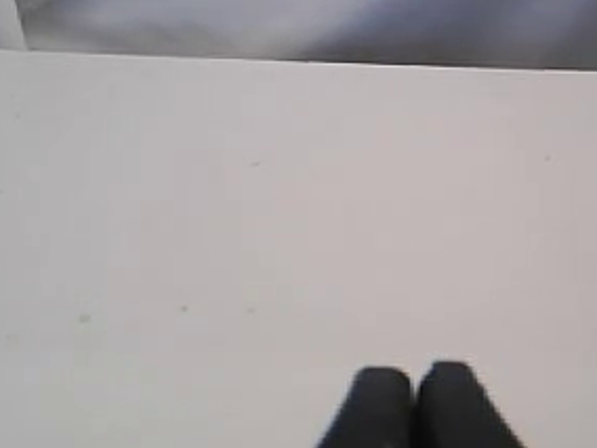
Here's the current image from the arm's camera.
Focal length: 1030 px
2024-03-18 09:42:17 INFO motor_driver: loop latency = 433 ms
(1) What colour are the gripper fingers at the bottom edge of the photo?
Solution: Dark grey or black
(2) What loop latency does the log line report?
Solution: 433 ms
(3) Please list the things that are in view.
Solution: A pale flat surface with small specks, two dark gripper fingers, and a blurred grey area along the top
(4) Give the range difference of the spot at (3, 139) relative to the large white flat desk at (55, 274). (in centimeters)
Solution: 11.9
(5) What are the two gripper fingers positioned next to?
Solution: The two gripper fingers are next to each other.
